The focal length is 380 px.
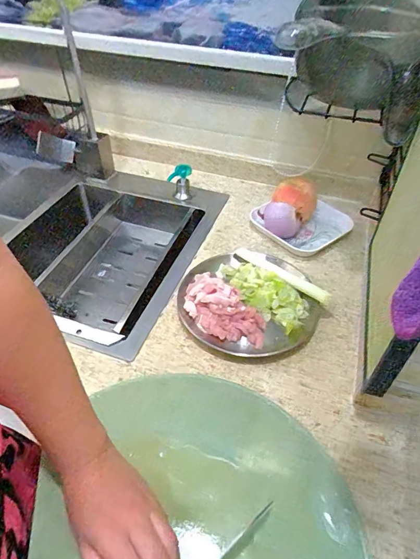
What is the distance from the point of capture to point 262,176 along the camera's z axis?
30.31 inches

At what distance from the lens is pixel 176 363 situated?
1.569 feet

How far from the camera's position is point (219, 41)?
0.667 meters

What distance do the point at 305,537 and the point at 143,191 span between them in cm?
62.6

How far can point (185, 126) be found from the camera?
0.801 meters

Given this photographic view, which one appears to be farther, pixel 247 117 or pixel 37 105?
pixel 37 105

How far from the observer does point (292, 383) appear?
1.505 ft

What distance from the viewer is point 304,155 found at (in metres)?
0.710

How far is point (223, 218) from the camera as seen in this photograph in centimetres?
69.7

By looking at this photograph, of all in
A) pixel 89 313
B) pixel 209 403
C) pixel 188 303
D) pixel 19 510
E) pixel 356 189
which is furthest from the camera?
pixel 356 189

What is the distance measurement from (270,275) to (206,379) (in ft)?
0.606

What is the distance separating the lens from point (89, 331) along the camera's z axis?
506 millimetres

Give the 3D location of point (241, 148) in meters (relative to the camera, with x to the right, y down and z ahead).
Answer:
(0.064, -0.268, 0.766)

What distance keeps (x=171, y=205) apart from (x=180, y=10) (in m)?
0.329

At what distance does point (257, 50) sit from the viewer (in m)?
0.632

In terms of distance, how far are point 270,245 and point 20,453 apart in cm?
45.7

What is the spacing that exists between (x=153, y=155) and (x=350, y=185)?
0.428 m

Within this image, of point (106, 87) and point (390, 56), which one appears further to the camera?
point (106, 87)

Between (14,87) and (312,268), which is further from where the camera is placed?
(14,87)

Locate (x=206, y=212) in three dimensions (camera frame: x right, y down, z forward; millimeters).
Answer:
(-7, -129, 716)

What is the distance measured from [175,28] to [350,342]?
2.000 ft

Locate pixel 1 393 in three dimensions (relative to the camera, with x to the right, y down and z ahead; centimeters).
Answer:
(-17.7, 9.7, 31.9)

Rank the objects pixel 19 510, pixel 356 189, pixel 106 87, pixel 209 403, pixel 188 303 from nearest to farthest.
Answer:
1. pixel 19 510
2. pixel 209 403
3. pixel 188 303
4. pixel 356 189
5. pixel 106 87
